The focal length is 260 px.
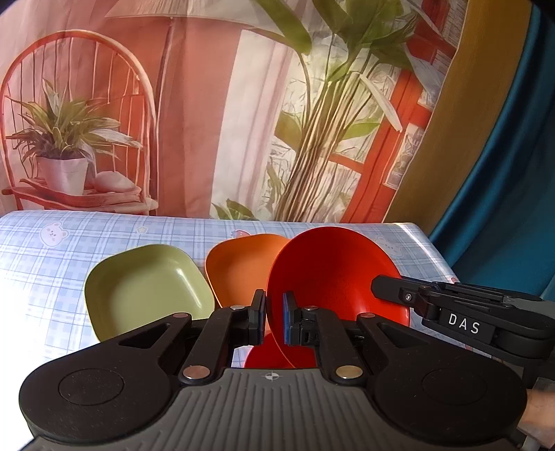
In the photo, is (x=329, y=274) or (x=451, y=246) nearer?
(x=329, y=274)

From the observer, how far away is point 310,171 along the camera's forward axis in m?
0.47

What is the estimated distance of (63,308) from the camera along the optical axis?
23.0cm

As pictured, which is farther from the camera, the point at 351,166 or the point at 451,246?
the point at 451,246

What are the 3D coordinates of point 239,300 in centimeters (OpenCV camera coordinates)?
(-3.7, 8.1, 30.5)

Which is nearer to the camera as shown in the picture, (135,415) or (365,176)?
(135,415)

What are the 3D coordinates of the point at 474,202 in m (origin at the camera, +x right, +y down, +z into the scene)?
(0.531, -0.078, 0.529)

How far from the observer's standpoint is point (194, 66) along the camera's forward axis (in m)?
0.32

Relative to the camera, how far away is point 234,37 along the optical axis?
0.30 meters

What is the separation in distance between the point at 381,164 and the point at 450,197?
0.29 m

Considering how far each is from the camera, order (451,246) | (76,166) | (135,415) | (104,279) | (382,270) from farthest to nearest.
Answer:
(451,246) → (76,166) → (104,279) → (382,270) → (135,415)

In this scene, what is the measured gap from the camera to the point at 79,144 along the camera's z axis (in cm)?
35.7

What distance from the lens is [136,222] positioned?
37.7cm

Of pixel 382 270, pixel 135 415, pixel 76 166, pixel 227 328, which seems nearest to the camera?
pixel 135 415

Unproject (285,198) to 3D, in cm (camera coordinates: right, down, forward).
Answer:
(3.0, -6.6, 50.9)

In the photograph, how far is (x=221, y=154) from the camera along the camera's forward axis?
43.1 centimetres

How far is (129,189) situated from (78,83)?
232 millimetres

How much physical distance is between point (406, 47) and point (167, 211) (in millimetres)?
544

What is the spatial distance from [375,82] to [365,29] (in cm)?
9.5

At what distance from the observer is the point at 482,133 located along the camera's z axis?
0.44 metres

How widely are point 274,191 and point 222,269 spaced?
0.22 m

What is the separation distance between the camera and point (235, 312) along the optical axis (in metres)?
0.10

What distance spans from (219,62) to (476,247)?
630 mm
